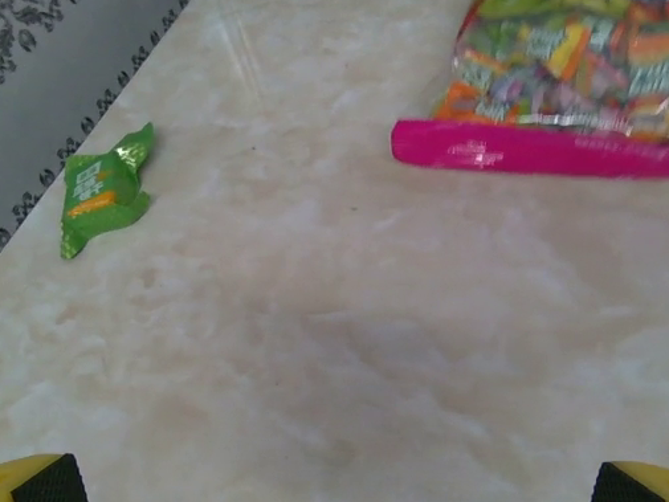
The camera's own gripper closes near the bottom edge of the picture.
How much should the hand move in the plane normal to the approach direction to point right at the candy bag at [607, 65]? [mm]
You'd move 134 millimetres to the right and 62 millimetres up.
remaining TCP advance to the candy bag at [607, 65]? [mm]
Approximately 212 millimetres.
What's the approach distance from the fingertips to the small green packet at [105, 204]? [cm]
22.3 centimetres along the approach axis.
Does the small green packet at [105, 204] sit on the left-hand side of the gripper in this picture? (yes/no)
yes
